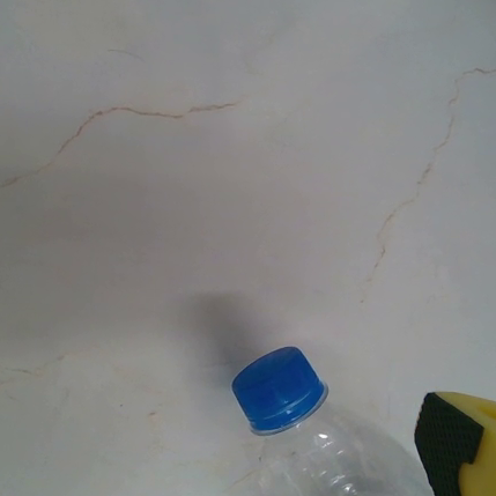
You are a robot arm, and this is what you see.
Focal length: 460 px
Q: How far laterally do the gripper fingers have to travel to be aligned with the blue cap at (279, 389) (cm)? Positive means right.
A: +3
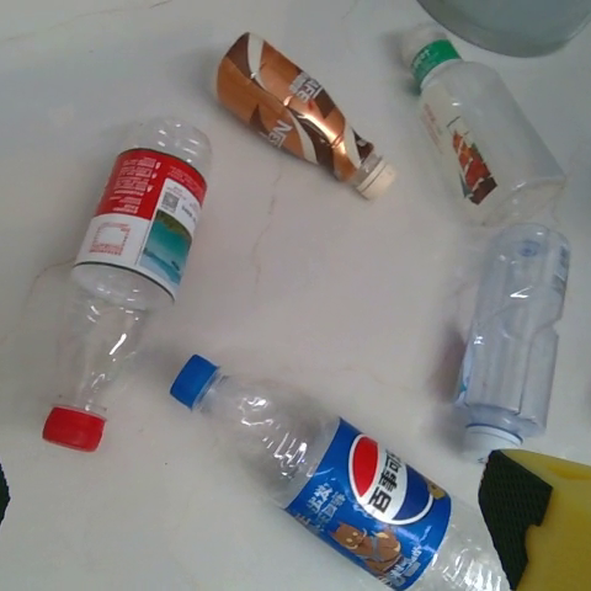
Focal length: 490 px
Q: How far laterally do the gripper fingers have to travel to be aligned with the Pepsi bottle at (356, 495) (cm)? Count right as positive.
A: +6
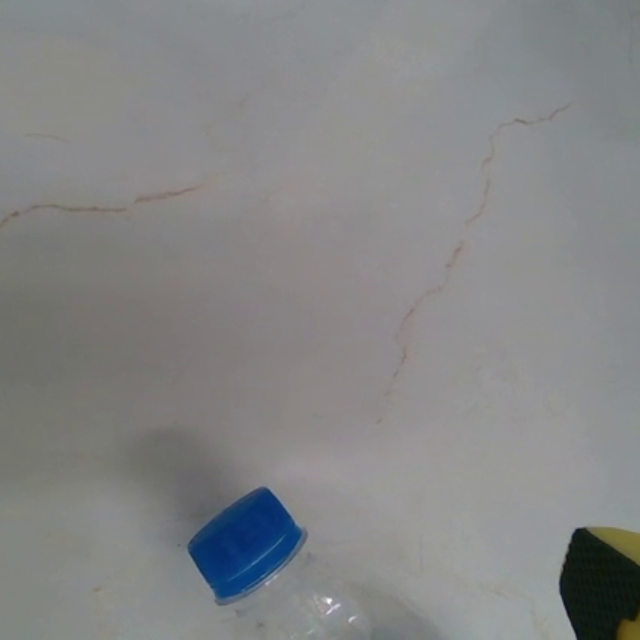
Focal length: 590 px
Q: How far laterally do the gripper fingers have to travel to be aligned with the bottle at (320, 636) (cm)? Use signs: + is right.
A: +2
